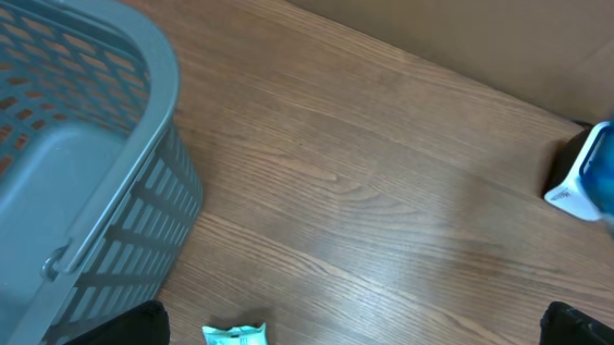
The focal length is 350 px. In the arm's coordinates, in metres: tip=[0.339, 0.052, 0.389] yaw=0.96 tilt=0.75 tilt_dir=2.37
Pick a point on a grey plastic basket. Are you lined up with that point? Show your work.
Grey plastic basket: pixel (102, 192)
Where the gripper would land, going straight down: (306, 303)
Offset right in the image: about -0.134 m
Offset up in the image: about 0.068 m
Image right, in the arm's axes = (cos(yaw), sin(yaw)) = (cos(0.96), sin(0.96)) = (0.574, 0.819)
Image up, in the arm's axes = (-sin(yaw), cos(yaw)) = (-0.819, 0.574)
Move = offset right * image right + offset up * image up = -0.134 * (0.574, 0.819) + 0.068 * (-0.819, 0.574) = (-0.133, -0.071) m
Target = tip + move = (0.339, 0.052) + (-0.133, -0.071) = (0.206, -0.019) m
Length of the move = sqrt((-0.133)^2 + (-0.071)^2) = 0.151 m
Lined up (within 0.02 m)? 0.151 >= 0.02, so no
